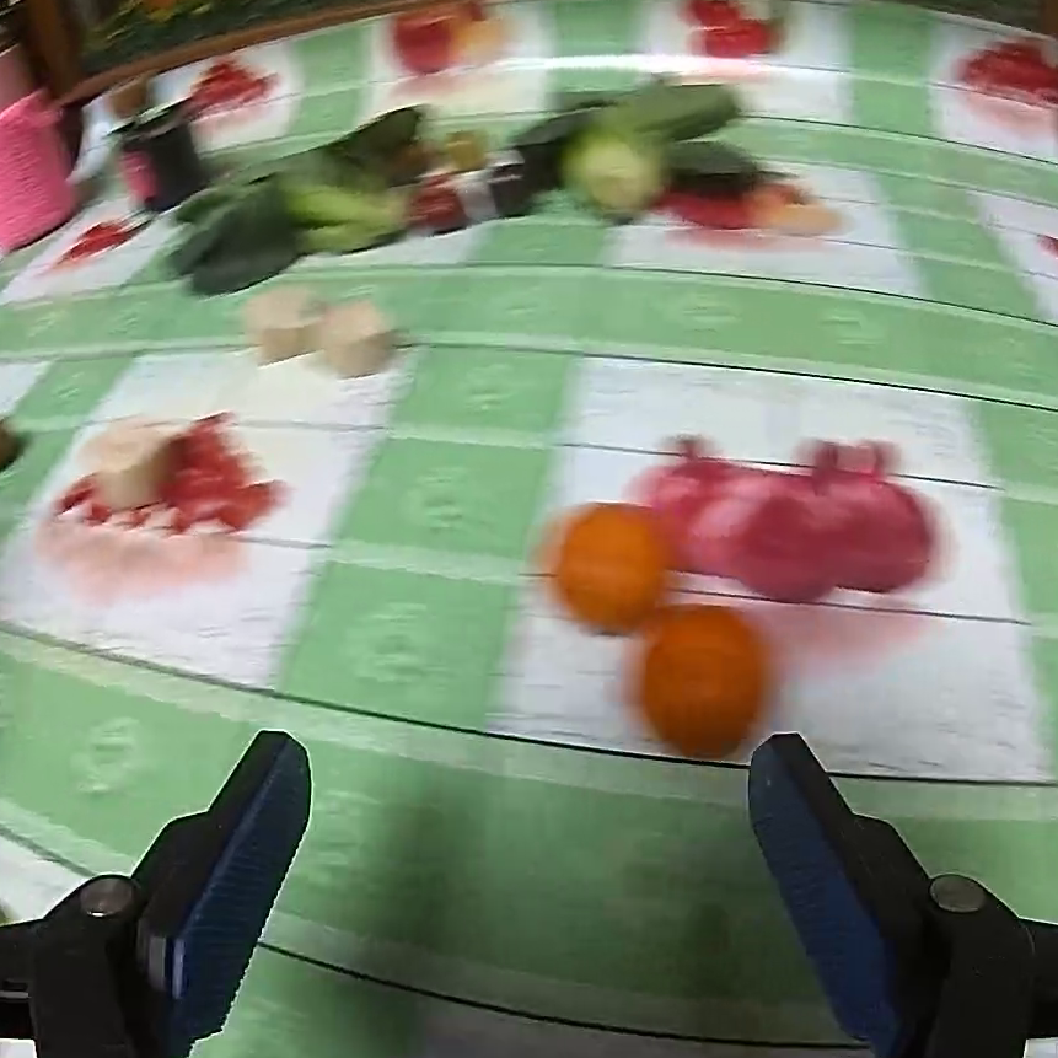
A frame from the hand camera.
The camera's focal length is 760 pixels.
Side to side, the width of the orange located at (x=705, y=666) is about 0.027 m.
